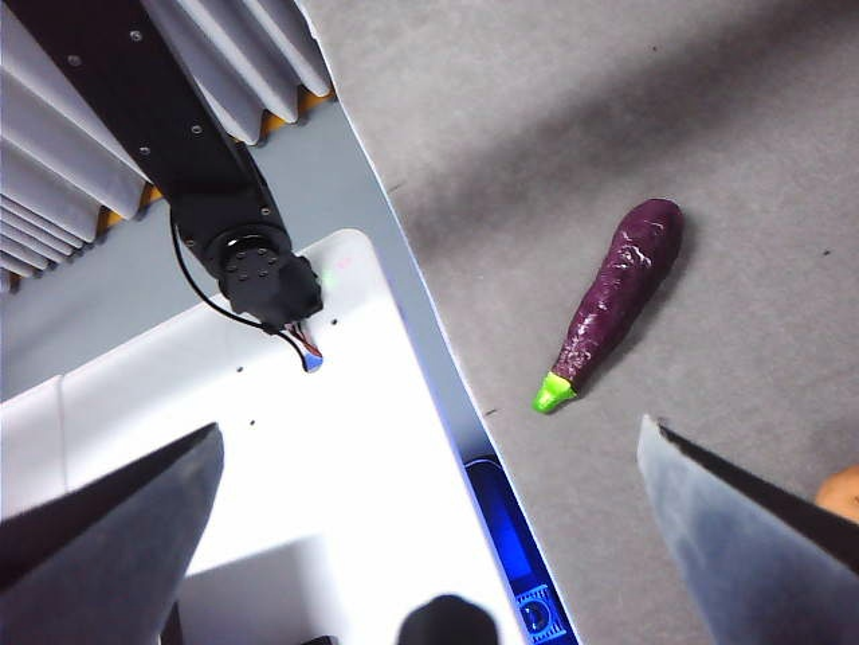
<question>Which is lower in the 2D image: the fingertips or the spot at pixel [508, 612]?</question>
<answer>the spot at pixel [508, 612]</answer>
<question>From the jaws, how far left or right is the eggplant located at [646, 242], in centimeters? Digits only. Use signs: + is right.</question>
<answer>13.8</answer>
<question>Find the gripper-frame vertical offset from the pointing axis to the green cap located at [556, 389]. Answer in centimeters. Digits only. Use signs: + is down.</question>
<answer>11.7</answer>
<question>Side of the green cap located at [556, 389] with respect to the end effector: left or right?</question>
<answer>right</answer>
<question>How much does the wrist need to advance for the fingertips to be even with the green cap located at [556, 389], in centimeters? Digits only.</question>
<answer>24.5</answer>
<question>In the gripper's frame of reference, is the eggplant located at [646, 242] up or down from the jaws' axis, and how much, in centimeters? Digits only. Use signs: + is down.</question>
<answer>2.5</answer>
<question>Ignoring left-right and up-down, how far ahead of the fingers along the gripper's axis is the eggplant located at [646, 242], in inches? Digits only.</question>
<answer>11.0</answer>
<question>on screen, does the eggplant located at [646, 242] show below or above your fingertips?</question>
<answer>above</answer>
